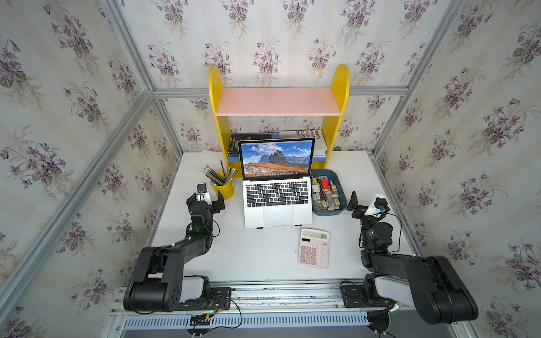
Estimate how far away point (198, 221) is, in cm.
67.4
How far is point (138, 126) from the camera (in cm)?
89.6
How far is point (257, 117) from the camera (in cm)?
111.2
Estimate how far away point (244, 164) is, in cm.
85.4
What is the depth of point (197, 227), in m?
0.691
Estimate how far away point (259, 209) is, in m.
0.915
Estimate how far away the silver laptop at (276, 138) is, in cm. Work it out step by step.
Edge pixels: (238, 140), (314, 137)
Physical span ≈ 29.5 cm
Span in the image = √((314 − 238)² + (140 − 137)²) = 76 px
Focal length ≈ 210 px
Depth = focal length × physical span / span in the image = 210 × 29.5 / 76 = 81.5 cm
